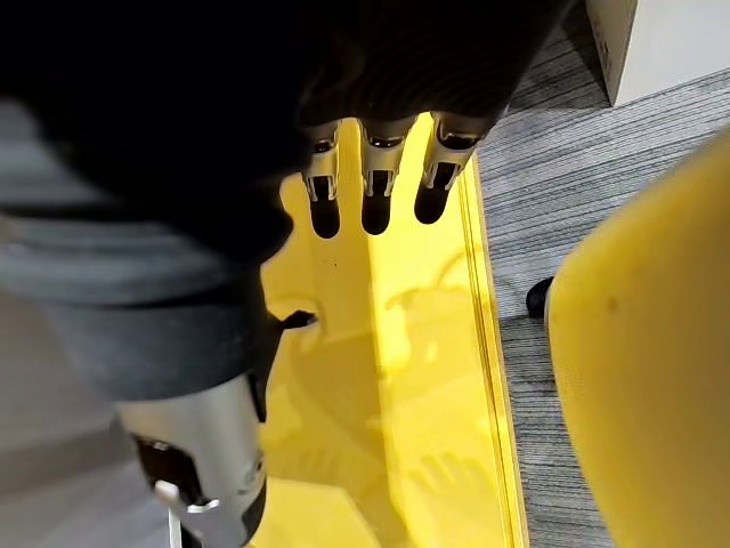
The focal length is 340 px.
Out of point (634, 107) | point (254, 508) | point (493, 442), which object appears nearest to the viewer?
point (254, 508)

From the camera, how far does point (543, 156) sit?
554mm

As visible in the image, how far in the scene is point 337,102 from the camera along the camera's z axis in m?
0.060

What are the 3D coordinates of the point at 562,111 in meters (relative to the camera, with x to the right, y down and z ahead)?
(0.325, -0.278, 0.539)

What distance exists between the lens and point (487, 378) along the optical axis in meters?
0.406

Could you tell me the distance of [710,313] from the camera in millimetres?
134

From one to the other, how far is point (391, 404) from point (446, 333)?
117 mm

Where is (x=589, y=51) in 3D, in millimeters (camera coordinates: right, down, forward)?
(356, -361, 519)

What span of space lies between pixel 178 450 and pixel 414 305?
39.2 centimetres

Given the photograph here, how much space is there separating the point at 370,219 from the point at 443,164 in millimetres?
67

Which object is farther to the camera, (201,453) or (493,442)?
(493,442)

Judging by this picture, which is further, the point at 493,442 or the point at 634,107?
the point at 634,107

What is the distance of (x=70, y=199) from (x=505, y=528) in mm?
486

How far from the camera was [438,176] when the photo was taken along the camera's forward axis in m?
0.128

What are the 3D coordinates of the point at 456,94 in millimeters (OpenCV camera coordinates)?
(20, -38, 67)

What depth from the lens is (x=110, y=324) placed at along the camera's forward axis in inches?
1.94

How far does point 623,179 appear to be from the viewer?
1.654 ft

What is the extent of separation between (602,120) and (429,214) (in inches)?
21.24

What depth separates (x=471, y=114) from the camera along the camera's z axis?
7.5 centimetres

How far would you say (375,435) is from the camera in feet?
1.491

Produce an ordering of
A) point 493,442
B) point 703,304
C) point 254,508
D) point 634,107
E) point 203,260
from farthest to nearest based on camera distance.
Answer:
point 634,107 > point 493,442 > point 703,304 > point 254,508 > point 203,260

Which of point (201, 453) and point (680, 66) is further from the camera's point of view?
point (680, 66)

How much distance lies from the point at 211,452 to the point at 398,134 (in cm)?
10.8
